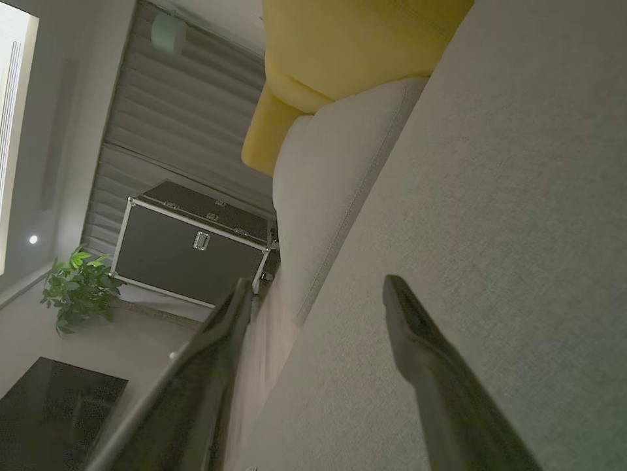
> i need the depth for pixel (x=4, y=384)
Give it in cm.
Its depth is about 218.9 cm.
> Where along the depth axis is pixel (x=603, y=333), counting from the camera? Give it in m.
Pixel (x=603, y=333) sits about 0.118 m away.
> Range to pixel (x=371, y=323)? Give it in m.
About 0.266 m from the camera.
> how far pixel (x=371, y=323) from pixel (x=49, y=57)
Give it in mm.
My estimate is 3539 mm.
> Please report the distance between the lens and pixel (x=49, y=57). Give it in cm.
262.1 cm from the camera.
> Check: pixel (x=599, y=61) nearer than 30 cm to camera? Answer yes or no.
Yes
